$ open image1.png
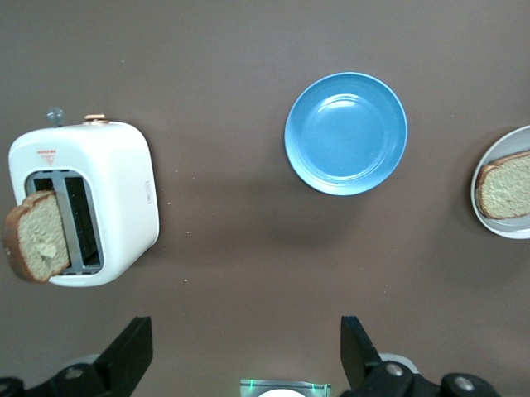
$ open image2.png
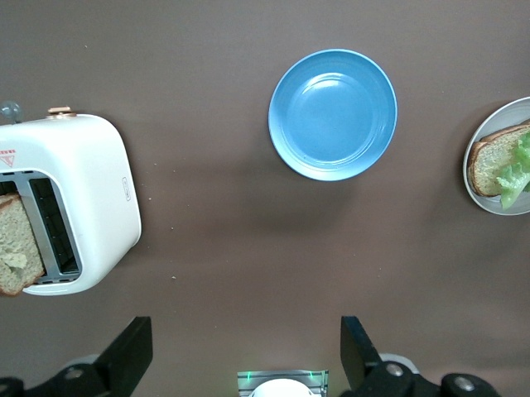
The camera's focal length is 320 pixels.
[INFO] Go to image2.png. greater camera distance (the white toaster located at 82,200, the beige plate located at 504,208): beige plate
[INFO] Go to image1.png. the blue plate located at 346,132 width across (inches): 7.8
